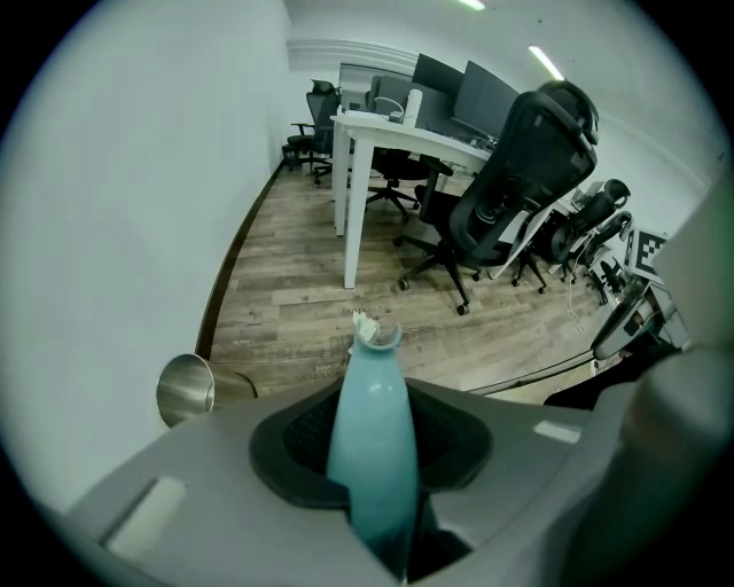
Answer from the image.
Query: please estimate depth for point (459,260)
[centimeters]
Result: 74.0 cm
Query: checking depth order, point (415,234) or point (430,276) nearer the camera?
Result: point (430,276)
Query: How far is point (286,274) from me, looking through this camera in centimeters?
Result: 91.5 cm
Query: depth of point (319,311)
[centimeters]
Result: 81.1 cm
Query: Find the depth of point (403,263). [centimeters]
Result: 110.6 cm
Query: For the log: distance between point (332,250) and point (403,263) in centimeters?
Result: 47.3 cm
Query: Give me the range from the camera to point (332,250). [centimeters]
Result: 108.1 cm
